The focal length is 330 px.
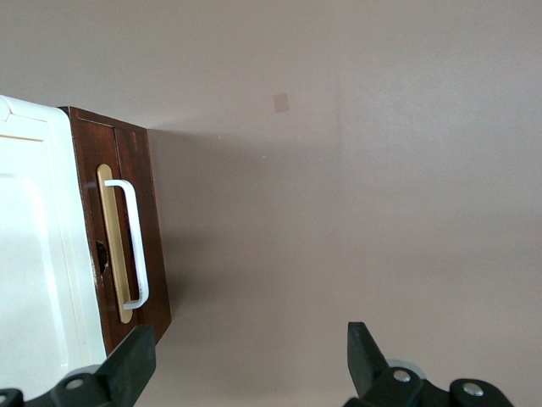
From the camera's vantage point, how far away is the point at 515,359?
1.949 feet

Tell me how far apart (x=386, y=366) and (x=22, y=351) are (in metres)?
0.301

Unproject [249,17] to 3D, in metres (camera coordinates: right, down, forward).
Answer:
(-0.039, -0.309, 0.529)

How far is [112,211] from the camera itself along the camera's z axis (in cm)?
41.4

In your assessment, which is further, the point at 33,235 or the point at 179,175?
the point at 179,175

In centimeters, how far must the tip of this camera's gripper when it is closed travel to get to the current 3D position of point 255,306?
44.7

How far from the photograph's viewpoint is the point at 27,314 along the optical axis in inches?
10.97

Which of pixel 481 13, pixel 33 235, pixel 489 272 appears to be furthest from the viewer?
pixel 489 272

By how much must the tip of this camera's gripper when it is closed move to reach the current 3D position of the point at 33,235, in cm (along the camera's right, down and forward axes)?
(-20.2, -2.8, 12.7)

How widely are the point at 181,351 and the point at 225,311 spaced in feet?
0.379

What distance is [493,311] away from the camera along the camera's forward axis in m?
0.583

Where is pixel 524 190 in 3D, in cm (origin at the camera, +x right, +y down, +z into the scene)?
(42.7, -3.0, 55.4)

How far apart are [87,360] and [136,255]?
12.6 centimetres

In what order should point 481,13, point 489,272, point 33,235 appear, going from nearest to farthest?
point 33,235
point 481,13
point 489,272

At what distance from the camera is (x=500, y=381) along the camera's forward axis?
600mm

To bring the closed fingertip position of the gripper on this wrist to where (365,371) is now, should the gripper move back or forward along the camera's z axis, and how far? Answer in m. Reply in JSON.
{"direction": "back", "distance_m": 0.046}

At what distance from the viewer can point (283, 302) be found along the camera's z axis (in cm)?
58.9

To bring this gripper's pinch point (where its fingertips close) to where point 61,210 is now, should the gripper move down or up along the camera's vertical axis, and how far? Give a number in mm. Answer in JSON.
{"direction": "up", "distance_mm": 50}

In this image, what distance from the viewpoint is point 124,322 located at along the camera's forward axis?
0.425m

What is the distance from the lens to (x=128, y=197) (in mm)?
410

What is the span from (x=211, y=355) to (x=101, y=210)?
1.159 feet

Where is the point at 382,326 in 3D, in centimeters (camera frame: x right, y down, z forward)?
(19.7, 21.4, 59.1)

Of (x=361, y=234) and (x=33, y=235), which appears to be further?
(x=361, y=234)

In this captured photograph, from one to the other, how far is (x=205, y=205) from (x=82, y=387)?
0.478 meters

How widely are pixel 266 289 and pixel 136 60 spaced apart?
0.447 meters

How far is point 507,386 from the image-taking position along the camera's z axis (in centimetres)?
60.1
